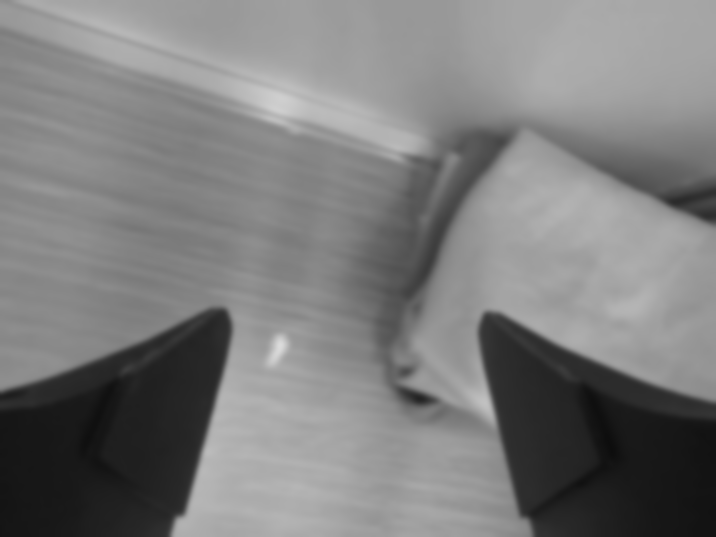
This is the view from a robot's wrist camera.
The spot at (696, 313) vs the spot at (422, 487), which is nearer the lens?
the spot at (696, 313)
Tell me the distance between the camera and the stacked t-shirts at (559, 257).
30.8 cm
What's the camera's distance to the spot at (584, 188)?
31.9 cm
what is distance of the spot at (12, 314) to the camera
33.1 cm
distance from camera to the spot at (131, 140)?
36.0 cm
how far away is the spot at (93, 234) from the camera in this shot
34.8 cm
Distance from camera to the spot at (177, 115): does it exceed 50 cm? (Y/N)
N
